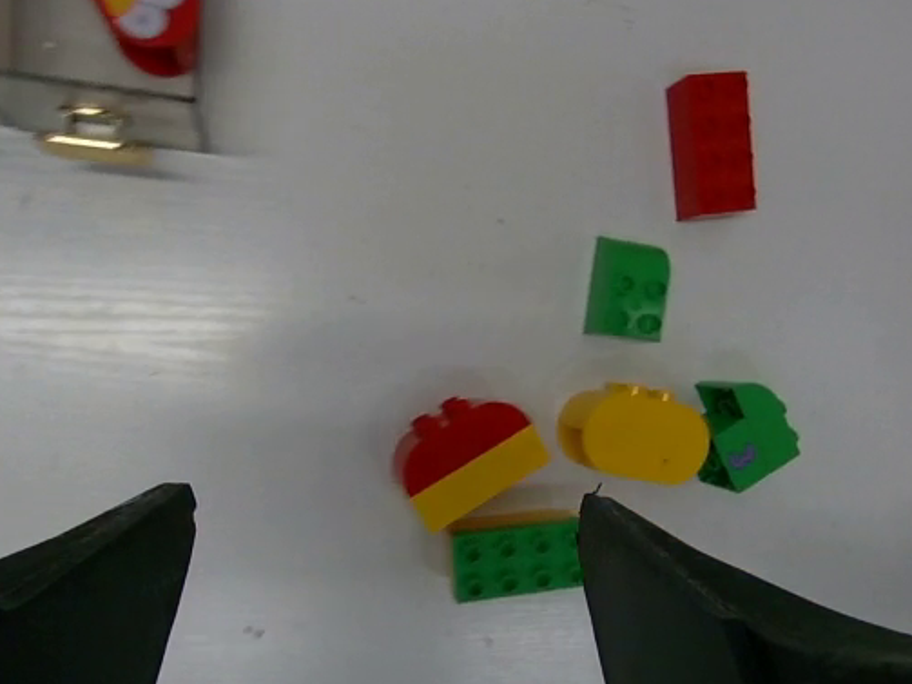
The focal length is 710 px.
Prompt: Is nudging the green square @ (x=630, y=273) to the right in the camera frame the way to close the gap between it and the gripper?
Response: No

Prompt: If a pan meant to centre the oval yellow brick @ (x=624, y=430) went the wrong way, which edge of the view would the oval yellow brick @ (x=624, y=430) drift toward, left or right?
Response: Right

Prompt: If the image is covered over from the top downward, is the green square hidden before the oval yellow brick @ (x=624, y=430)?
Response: Yes

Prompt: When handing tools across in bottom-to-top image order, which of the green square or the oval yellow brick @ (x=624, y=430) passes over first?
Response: The oval yellow brick

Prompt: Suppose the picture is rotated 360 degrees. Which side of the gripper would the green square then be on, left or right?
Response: Right

